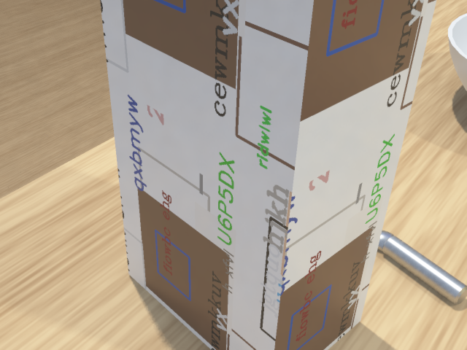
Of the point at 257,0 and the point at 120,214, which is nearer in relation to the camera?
the point at 257,0

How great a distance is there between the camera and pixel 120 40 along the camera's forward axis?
0.208 meters

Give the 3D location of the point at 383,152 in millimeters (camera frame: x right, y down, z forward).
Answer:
(53, -8, 203)

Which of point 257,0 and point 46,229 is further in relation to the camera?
point 46,229

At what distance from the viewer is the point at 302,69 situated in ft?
0.488

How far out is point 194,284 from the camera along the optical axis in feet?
0.787

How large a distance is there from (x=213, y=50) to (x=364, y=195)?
78mm

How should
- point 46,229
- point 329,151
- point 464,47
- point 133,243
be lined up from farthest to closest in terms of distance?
point 464,47, point 46,229, point 133,243, point 329,151

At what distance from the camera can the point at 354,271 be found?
0.770 feet

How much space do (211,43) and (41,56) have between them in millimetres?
2343

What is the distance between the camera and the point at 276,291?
0.197m

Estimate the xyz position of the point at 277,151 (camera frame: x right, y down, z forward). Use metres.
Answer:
(0.013, -0.007, 0.168)

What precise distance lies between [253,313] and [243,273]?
1.7 cm

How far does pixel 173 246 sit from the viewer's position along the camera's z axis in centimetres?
24.1

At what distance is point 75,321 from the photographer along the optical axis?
26.4 centimetres

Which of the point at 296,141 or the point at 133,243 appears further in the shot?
the point at 133,243

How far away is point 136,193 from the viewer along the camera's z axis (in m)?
0.246

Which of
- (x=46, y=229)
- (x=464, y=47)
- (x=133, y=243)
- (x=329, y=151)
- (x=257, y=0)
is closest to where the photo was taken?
(x=257, y=0)

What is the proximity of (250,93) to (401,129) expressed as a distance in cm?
6.7

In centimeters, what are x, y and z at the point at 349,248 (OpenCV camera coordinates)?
(4.4, 2.8, 22.0)

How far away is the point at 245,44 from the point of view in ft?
0.528

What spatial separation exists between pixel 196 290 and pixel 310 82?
0.120 metres

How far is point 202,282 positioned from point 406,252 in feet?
0.383
